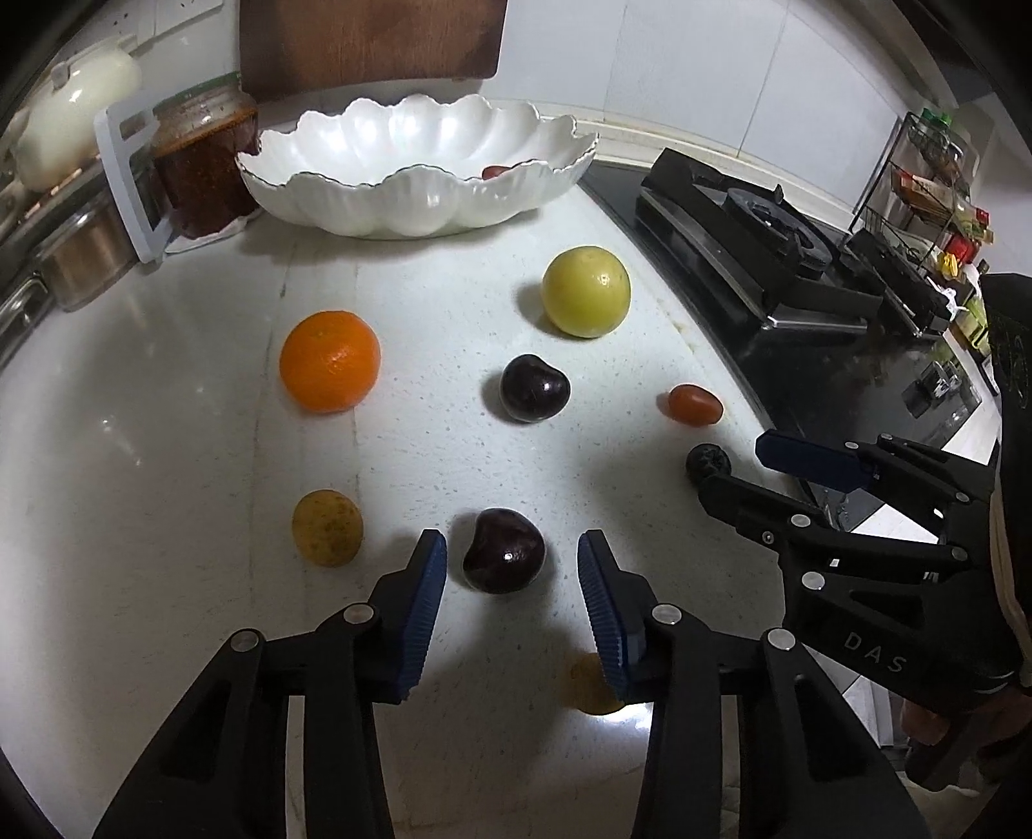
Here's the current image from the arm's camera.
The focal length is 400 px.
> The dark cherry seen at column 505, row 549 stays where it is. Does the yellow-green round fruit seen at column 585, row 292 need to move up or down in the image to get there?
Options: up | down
down
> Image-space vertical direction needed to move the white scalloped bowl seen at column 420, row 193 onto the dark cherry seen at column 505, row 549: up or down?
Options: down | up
down
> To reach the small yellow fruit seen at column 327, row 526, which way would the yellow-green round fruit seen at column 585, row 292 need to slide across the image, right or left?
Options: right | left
left
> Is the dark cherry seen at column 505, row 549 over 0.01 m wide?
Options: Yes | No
Yes
